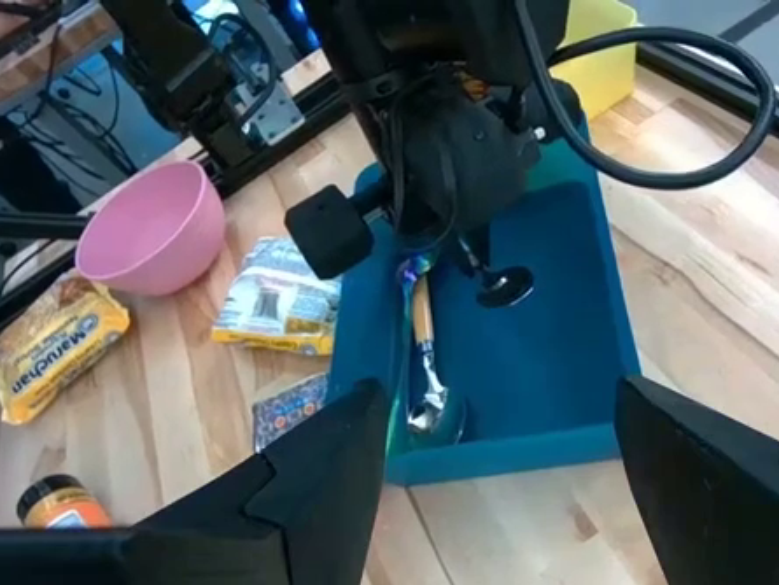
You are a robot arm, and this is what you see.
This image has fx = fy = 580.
Query: the bowl at pixel (172, 242) how wide
A rough figure will do.
Result: 5 inches
Query: Quick one: the yellow ramen packet at pixel (74, 321) or the snack bag at pixel (277, 316), which is farther out from the camera?
Result: the yellow ramen packet
Query: Estimate the distance between the camera and the bowl at pixel (172, 242). A rough figure will do.
Result: 20 inches
